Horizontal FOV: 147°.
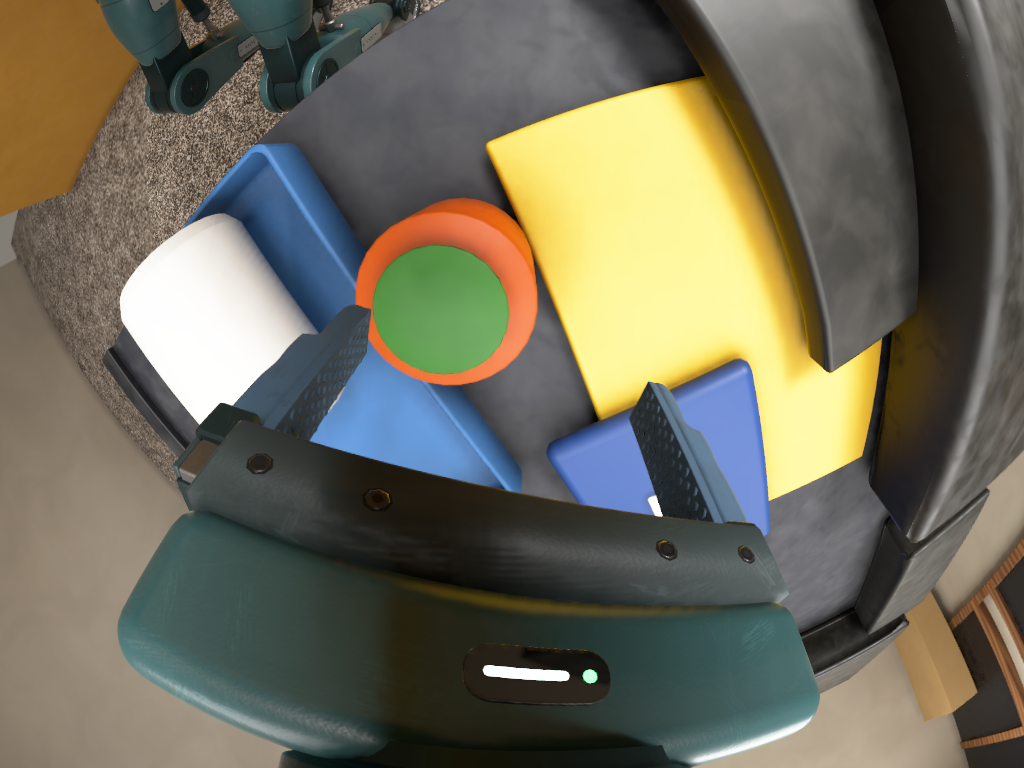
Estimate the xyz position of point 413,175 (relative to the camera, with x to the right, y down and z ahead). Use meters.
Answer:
(-0.065, -0.137, 0.232)

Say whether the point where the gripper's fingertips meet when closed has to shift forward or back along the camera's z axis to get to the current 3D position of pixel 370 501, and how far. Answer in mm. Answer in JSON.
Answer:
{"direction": "back", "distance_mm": 97}

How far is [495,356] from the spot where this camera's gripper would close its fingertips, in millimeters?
57

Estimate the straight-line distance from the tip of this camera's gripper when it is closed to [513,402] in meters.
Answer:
0.173

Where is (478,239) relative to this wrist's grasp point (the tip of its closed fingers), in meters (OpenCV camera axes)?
(-0.014, -0.060, 0.024)

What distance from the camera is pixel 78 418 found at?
1.116m

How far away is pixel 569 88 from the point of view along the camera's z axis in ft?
0.656

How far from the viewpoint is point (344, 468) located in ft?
0.197

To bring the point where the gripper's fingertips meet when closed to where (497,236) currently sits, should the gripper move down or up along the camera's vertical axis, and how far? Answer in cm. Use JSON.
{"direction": "up", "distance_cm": 6.2}

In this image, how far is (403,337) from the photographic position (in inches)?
7.54

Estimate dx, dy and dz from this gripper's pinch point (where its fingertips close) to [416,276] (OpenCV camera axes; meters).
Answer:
(-0.043, -0.043, 0.023)

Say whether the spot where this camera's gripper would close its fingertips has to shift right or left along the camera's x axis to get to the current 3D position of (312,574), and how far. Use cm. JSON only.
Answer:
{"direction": "left", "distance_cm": 2.4}

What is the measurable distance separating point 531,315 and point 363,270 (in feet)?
0.291

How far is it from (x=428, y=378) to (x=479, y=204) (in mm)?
106

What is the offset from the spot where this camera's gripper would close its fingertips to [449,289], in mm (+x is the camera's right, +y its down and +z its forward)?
(-28, -37, 25)

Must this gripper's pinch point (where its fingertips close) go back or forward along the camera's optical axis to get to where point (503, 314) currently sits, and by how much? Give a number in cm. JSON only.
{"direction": "forward", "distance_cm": 3.3}

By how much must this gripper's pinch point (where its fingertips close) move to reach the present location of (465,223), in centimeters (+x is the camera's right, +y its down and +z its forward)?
(-2.0, -6.8, 2.1)

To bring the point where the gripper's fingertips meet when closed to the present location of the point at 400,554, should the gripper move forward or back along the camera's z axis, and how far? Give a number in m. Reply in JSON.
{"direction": "back", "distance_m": 0.102}

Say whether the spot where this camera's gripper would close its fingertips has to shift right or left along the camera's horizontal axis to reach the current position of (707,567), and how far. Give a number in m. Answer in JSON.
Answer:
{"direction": "right", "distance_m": 0.037}

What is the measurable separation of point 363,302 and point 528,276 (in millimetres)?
86
